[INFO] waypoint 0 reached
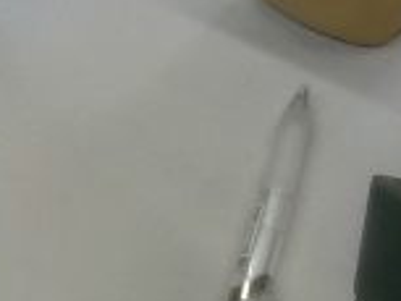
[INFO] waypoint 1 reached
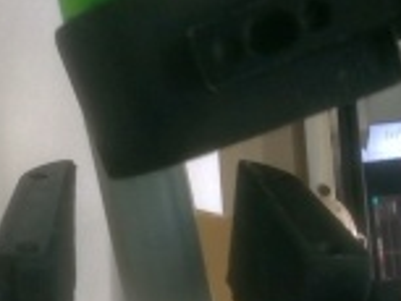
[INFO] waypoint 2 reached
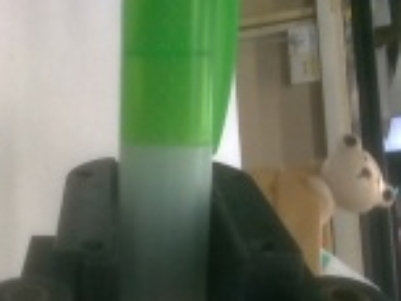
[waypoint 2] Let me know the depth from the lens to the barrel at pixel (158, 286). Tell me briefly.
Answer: It's about 8.2 cm away.
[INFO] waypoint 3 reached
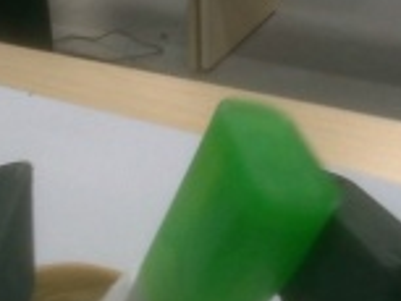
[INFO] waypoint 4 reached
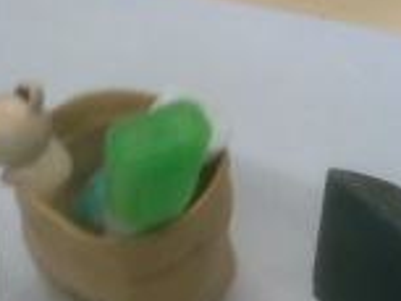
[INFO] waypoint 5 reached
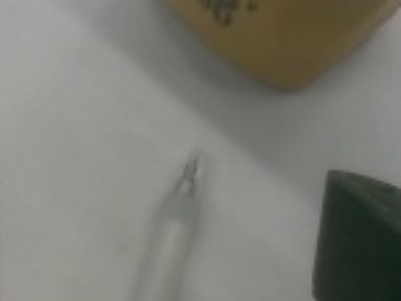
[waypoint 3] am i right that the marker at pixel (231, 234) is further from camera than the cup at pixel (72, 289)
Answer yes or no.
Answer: no
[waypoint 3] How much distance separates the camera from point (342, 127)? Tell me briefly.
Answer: It's 40.9 cm away.
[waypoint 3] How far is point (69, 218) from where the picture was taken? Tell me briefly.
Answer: About 30.3 cm from the camera.
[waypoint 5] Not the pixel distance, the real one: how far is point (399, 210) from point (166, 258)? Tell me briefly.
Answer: About 8.8 cm.
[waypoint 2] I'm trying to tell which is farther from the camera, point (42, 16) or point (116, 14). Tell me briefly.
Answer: Point (116, 14), I'd say.
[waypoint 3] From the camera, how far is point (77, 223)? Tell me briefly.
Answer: 30.0 cm or so.
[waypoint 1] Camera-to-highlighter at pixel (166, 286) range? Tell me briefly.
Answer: It's roughly 8.9 cm from the lens.
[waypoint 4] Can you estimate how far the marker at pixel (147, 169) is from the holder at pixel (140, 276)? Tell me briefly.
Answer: About 4.3 cm apart.
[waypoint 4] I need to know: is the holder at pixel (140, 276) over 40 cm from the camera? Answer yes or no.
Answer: no
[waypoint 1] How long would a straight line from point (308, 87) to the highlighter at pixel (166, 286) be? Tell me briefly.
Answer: The distance is about 3.8 cm.
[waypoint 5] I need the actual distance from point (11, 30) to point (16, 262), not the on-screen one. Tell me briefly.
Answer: It comes to 8.7 cm.
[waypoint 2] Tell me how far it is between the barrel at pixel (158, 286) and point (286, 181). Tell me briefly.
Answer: 18.3 cm
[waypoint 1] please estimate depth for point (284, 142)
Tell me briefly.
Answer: It's roughly 174.4 cm from the lens.
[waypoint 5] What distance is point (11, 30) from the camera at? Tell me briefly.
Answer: It's roughly 20.1 cm from the lens.
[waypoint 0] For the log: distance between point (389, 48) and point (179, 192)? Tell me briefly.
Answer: Straight line: 10.6 cm.
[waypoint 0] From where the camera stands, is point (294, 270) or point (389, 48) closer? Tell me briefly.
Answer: Point (294, 270), it seems.
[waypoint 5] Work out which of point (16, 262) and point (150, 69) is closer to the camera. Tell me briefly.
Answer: That's point (16, 262).
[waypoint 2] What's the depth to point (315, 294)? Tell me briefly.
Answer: The camera is 7.3 cm from point (315, 294).
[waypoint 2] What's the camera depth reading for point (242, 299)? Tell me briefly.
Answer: Somewhere near 7.5 cm.
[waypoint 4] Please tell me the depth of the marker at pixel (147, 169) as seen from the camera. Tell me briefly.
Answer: Around 15.4 cm.
